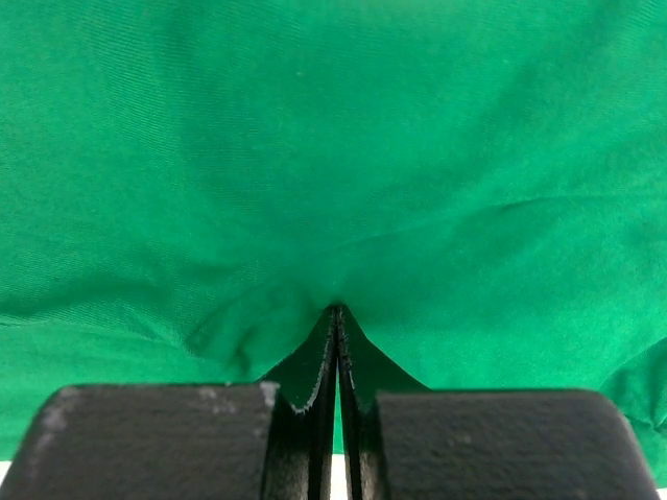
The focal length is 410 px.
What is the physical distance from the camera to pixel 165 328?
0.469ft

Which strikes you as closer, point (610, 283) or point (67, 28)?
point (67, 28)

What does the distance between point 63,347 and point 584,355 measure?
0.664ft

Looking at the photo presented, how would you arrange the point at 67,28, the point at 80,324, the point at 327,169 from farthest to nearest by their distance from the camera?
the point at 80,324, the point at 327,169, the point at 67,28

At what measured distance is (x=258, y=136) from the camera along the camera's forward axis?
4.29 inches

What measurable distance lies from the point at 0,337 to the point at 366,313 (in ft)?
0.420

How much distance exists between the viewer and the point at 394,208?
0.125m

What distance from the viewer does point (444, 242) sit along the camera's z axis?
0.135m

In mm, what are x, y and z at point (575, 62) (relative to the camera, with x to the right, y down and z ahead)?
(61, -47, 101)

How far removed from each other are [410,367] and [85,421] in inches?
5.79

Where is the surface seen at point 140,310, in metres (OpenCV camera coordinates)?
(-0.065, 0.020, 0.137)

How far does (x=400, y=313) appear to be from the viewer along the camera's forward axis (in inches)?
5.89

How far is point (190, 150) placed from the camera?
10.9 centimetres

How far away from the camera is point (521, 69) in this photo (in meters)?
0.102

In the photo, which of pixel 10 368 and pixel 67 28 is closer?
pixel 67 28

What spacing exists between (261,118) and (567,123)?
3.24 inches

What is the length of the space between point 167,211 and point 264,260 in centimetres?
3.3

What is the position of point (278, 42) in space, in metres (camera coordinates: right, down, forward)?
(-0.013, -0.048, 0.095)

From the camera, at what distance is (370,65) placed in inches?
3.93

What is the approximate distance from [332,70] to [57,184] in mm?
80

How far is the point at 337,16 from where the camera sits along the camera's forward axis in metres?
0.093

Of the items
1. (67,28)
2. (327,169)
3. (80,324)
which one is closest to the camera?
(67,28)

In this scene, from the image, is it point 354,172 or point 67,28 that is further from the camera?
point 354,172
